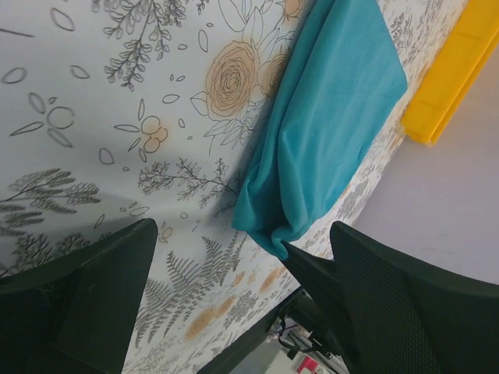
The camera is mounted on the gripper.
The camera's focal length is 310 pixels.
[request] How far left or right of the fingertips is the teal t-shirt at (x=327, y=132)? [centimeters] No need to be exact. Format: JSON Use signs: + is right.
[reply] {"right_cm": 7}
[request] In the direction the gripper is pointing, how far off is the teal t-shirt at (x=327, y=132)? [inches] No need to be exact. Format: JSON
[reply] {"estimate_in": 4}
